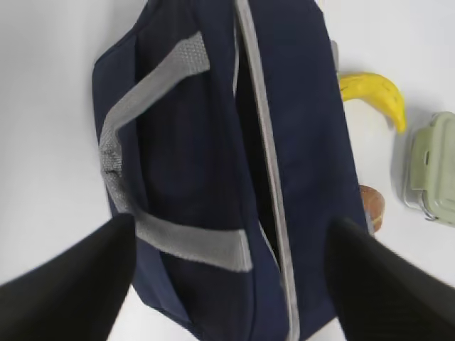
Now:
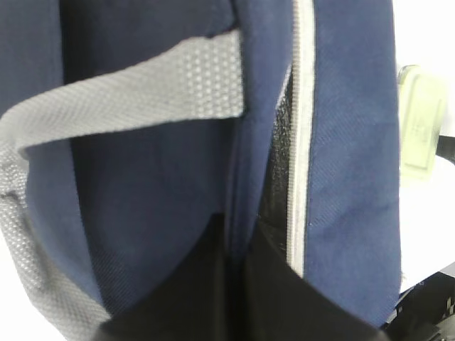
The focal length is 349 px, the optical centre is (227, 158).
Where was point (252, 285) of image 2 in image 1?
on the gripper
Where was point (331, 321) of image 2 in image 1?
on the gripper
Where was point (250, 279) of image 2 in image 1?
on the gripper
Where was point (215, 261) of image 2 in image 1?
on the gripper
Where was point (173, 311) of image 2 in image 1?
on the gripper
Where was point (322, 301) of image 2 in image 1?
on the gripper
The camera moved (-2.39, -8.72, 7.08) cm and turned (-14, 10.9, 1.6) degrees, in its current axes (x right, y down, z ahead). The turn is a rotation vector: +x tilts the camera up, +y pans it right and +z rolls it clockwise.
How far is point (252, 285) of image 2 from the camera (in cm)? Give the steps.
In image 1: it moves with the camera, so can't triangulate
Depth by eye ≈ 7.5 cm
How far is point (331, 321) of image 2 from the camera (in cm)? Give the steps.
In image 1: it moves with the camera, so can't triangulate
Depth by eye ≈ 6.0 cm
